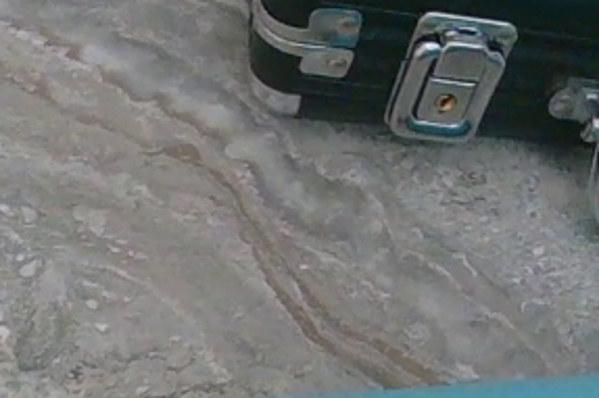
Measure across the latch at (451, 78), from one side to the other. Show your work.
Real size ~ 2.6 cm
Edge pixels: (402, 61), (491, 93)
Apparent size = sqrt((491 - 402)**2 + (93 - 61)**2) = 95 px
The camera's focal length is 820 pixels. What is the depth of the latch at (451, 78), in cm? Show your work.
Depth = focal length * real size / apparent size = 820 * 2.6 / 95 = 22.4 cm
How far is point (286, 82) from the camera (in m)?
0.226
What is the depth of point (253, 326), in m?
0.202
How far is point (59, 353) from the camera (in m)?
0.189
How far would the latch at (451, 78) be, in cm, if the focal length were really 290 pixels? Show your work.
Depth = focal length * real size / apparent size = 290 * 2.6 / 95 = 7.9 cm
